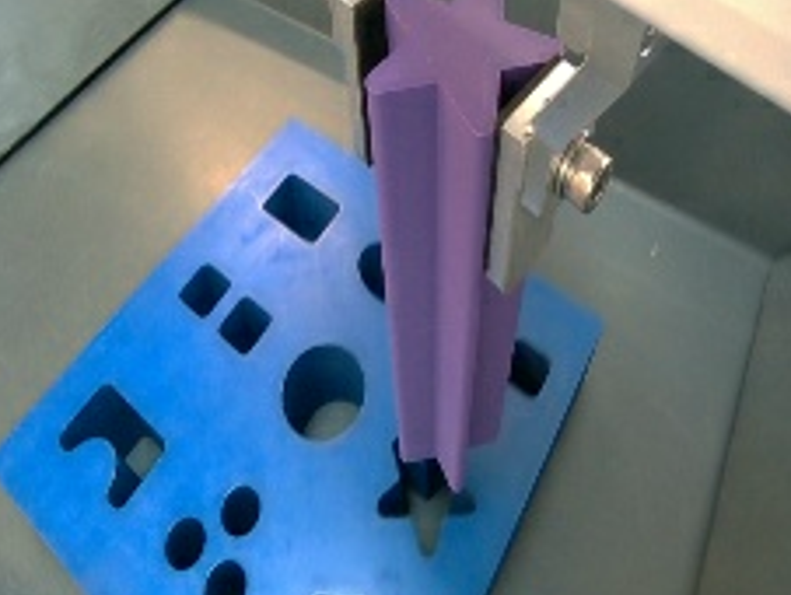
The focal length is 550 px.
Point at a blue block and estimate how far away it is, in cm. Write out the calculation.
Position in the image: (176, 474)
Edge pixels: (100, 334), (489, 589)
Apparent span = sqrt((489 - 100)^2 + (589 - 334)^2) = 465 px
True span ≈ 23.0 cm
Depth = focal length * true span / apparent span = 550 * 23.0 / 465 = 27.2 cm
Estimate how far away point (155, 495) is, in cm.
26.0
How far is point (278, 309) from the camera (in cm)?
30.5
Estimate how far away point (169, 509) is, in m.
0.256
